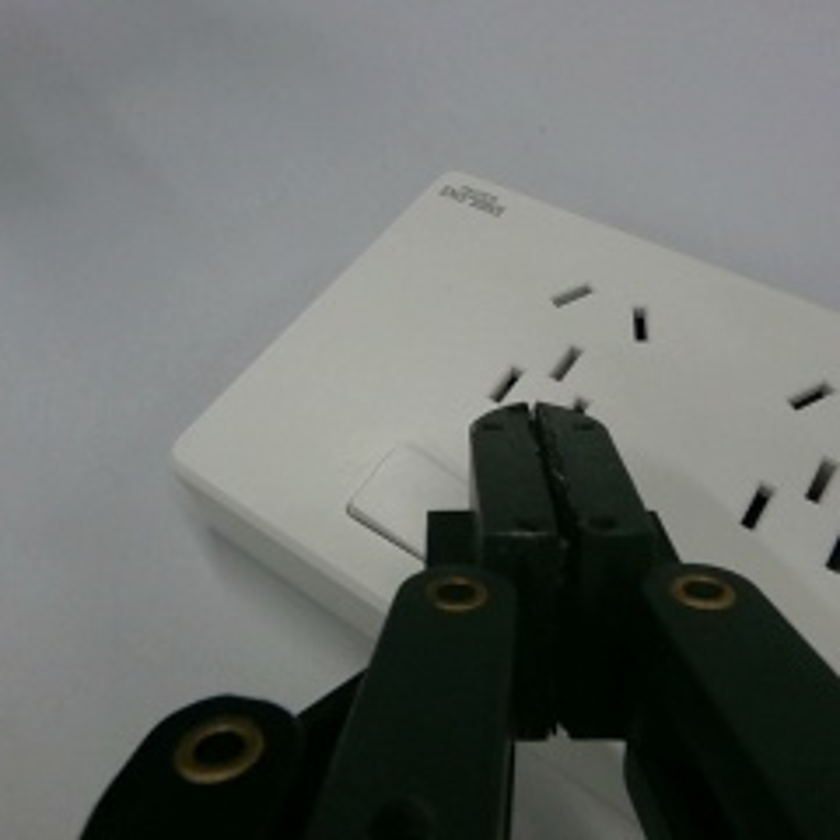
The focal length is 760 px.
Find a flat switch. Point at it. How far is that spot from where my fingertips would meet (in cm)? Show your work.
Where the fingertips would meet: pixel (524, 463), depth: about 11.2 cm
Flat switch: pixel (404, 495), depth: about 11.8 cm
Forward = object depth - fingertip depth = 11.8 - 11.2 = 0.6 cm
Right of the fingertips: about -1.8 cm
Down from the fingertips: about 0.5 cm
Distance = sqrt(forward^2 + right^2 + down^2) = sqrt(0.6^2 + (-1.8)^2 + 0.5^2) = 2.0 cm
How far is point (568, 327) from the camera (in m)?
0.13
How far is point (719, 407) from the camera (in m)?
0.12
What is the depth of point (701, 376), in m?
0.13
